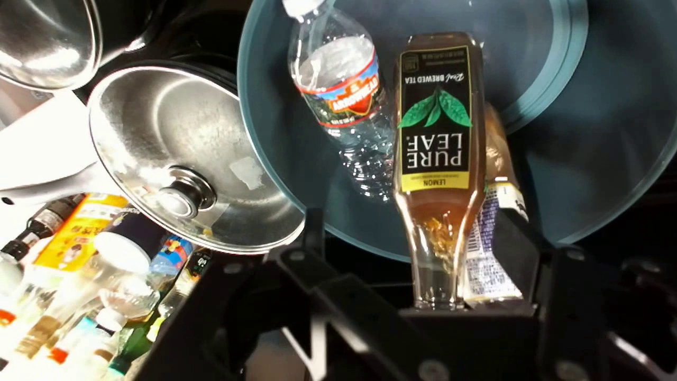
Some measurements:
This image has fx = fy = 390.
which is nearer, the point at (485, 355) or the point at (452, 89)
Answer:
point at (485, 355)
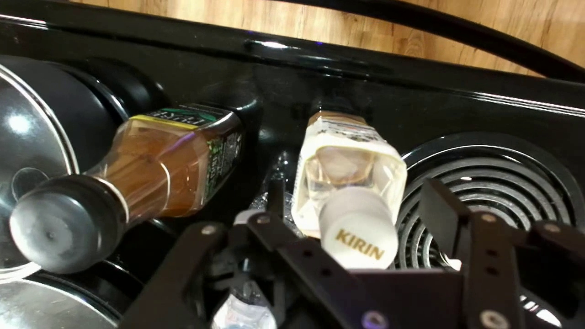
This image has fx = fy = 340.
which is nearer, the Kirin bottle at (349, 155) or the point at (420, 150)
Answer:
Kirin bottle at (349, 155)
